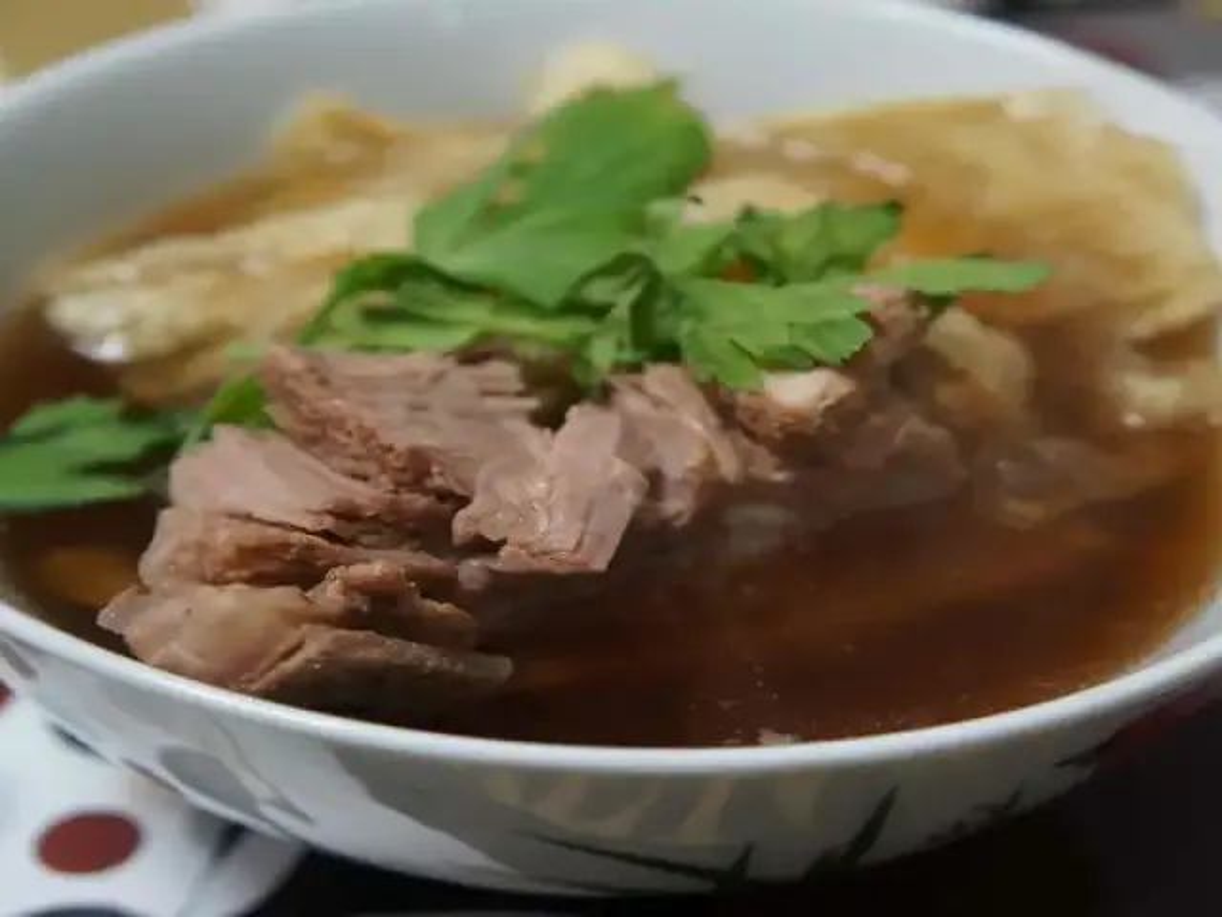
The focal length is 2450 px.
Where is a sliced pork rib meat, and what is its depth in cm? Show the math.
Location: (484, 512)
Opposite edges: (102, 619), (919, 413)
Size in the image = √((919 - 102)² + (619 - 413)²) = 843 px
Actual size ≈ 8.8 cm
Depth = focal length · actual size / size in the image = 2450 · 8.8 / 843 = 25.6 cm
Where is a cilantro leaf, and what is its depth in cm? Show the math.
Location: (568, 193)
Opposite edges: (434, 266), (694, 113)
Size in the image = √((694 - 434)² + (266 - 113)²) = 302 px
Actual size ≈ 3.8 cm
Depth = focal length · actual size / size in the image = 2450 · 3.8 / 302 = 30.8 cm
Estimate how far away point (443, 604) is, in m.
0.25
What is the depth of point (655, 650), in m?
0.27
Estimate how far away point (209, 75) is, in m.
0.36
